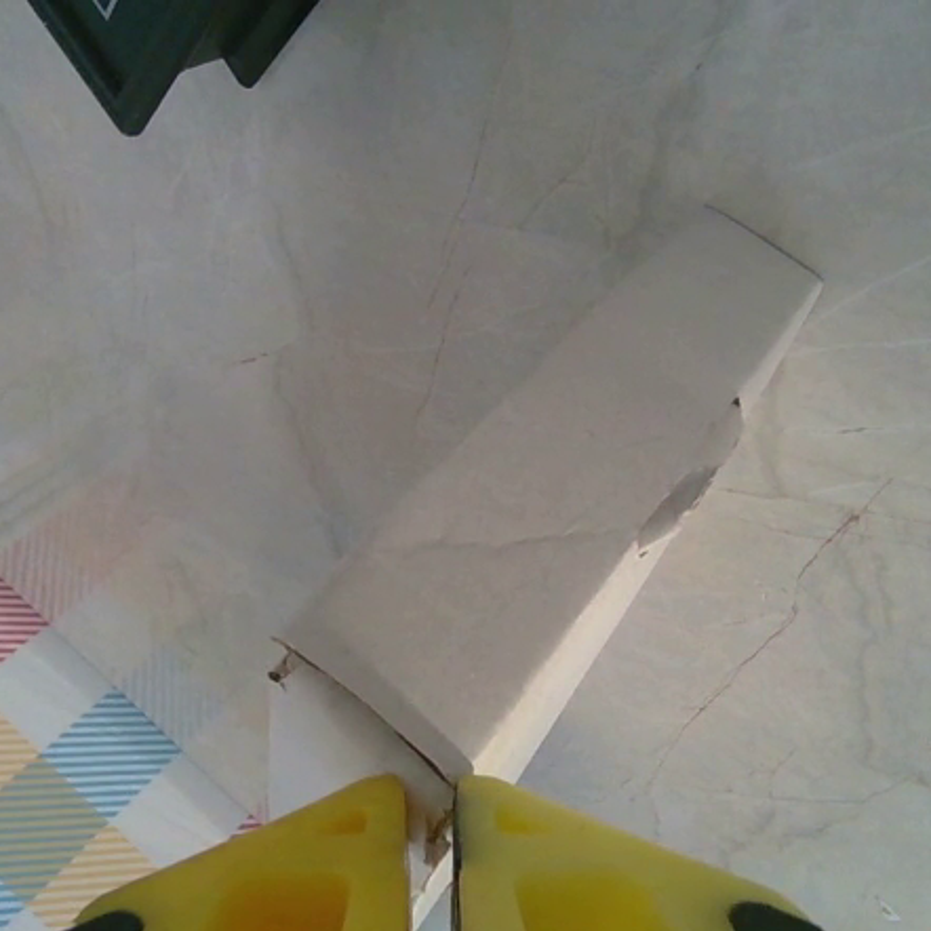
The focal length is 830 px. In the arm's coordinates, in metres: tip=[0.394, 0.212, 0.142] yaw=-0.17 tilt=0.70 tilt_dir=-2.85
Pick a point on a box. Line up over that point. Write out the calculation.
Box: pixel (557, 527)
Going straight down, the gripper lands at: (558, 658)
Gap right in the picture ≈ -0.007 m
Gap up in the picture ≈ 0.012 m
Picture right, in the arm's axes = (cos(yaw), sin(yaw)) = (cos(-0.17), sin(-0.17)) = (0.986, -0.169)
Picture up, in the arm's axes = (-sin(yaw), cos(yaw)) = (0.169, 0.986)
Move = gap right * picture right + gap up * picture up = -0.007 * (0.986, -0.169) + 0.012 * (0.169, 0.986) = (-0.005, 0.013) m
New position = tip + move = (0.394, 0.212) + (-0.005, 0.013) = (0.389, 0.225) m
Length of the move = sqrt((-0.005)^2 + 0.013^2) = 0.014 m
Already lined up (within 0.02 m)? 0.014 < 0.02, so yes
